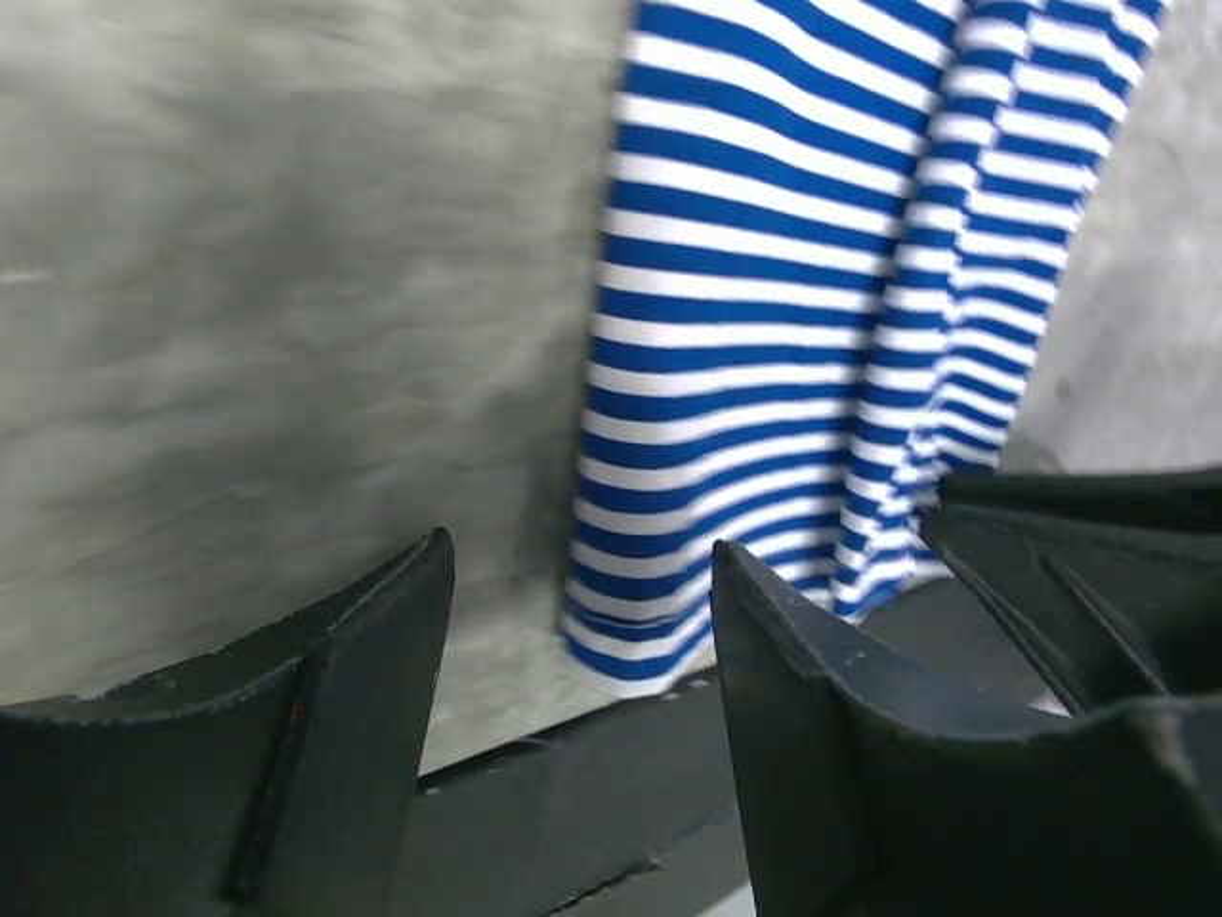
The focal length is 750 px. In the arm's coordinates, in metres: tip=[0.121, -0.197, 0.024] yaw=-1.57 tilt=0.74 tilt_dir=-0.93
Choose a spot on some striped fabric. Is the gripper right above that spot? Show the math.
Striped fabric: pixel (854, 180)
Going straight down, the gripper lands at: (533, 515)
Offset right in the image ≈ 0.080 m
Offset up in the image ≈ 0.065 m
Image right, in the arm's axes = (cos(yaw), sin(yaw)) = (cos(-1.57), sin(-1.57)) = (0.001, -1.000)
Image up, in the arm's axes = (-sin(yaw), cos(yaw)) = (1.000, 0.001)
Move = offset right * image right + offset up * image up = 0.080 * (0.001, -1.000) + 0.065 * (1.000, 0.001) = (0.065, -0.080) m
New position = tip + move = (0.121, -0.197) + (0.065, -0.080) = (0.186, -0.277) m
Distance to move = sqrt(0.065^2 + (-0.080)^2) = 0.103 m
Lined up (within 0.02 m)? 0.103 >= 0.02, so no
